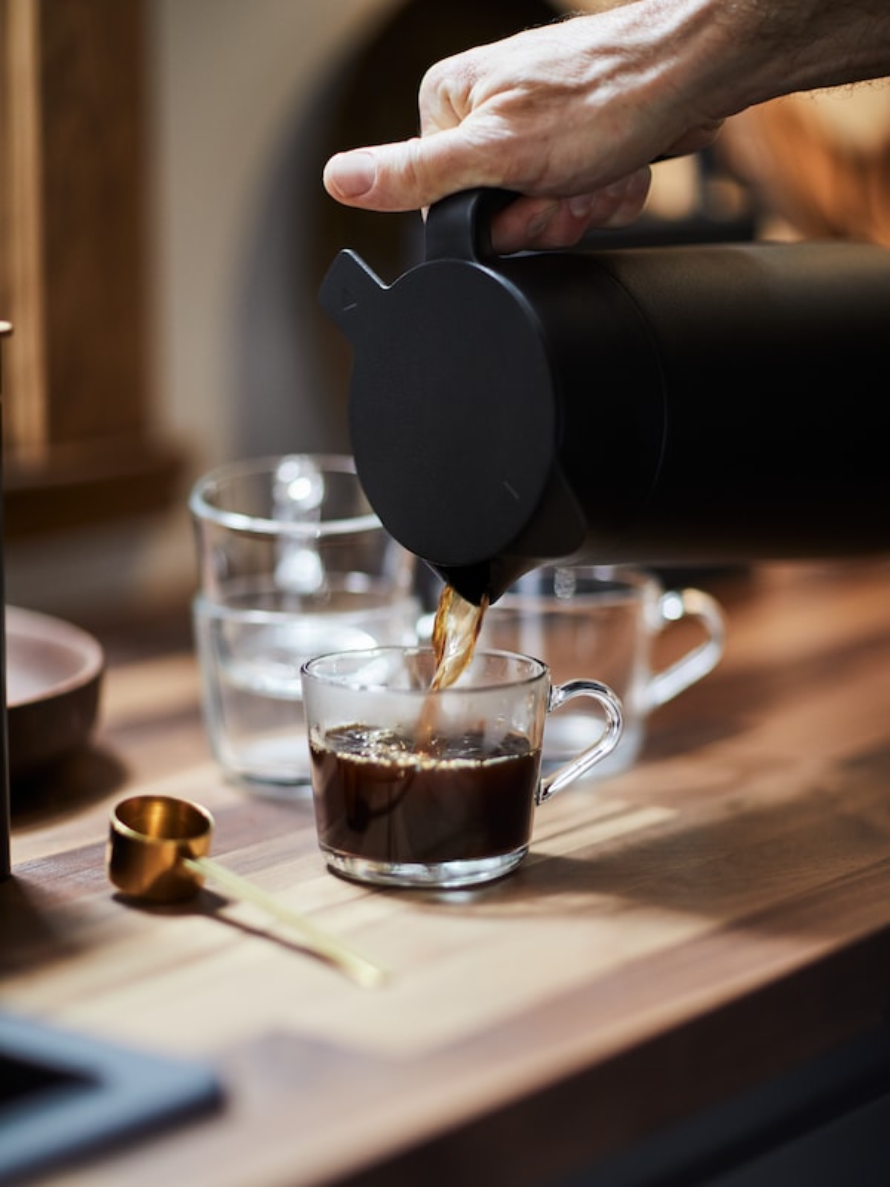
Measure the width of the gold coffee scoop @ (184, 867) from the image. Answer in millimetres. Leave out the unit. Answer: 31
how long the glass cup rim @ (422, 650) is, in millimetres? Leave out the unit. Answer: 90
